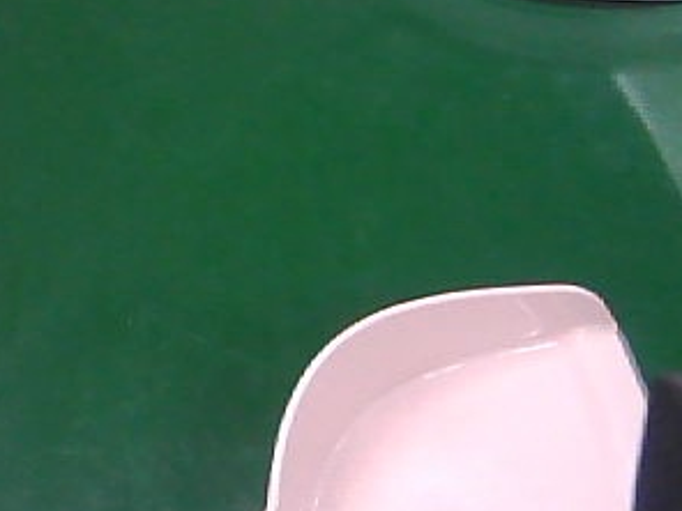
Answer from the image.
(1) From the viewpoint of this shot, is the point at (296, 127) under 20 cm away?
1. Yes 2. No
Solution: 2. No
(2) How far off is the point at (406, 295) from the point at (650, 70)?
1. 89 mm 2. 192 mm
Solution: 2. 192 mm
